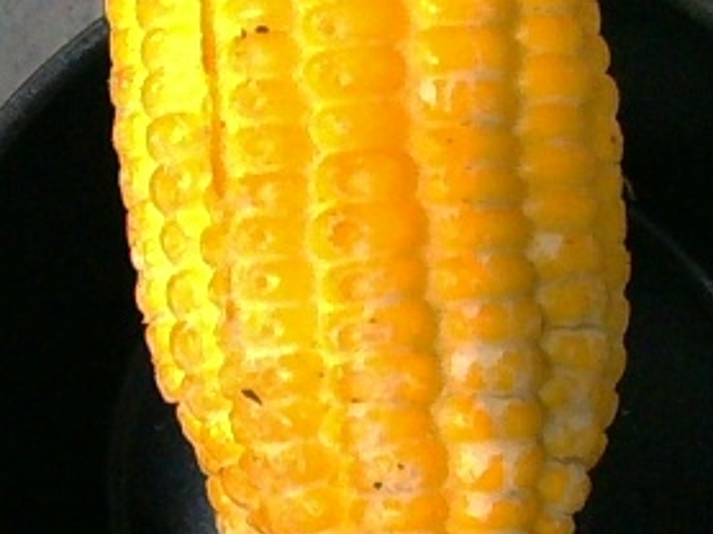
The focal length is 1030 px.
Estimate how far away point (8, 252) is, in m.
0.19
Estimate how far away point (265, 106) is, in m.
0.08
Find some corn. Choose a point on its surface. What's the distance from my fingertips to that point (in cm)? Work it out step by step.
Where the fingertips would meet: at (368, 522), depth ≈ 10.0 cm
Corn: at (365, 93), depth ≈ 8.1 cm
Ahead = object depth − fingertip depth = 8.1 − 10.0 = -1.9 cm
Right of the fingertips ≈ -0.2 cm
Down from the fingertips ≈ -3.8 cm
Straight-line distance = √(ahead² + right² + down²) = √((-1.9)² + (-0.2)² + (-3.8)²) = 4.3 cm
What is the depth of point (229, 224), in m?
0.08
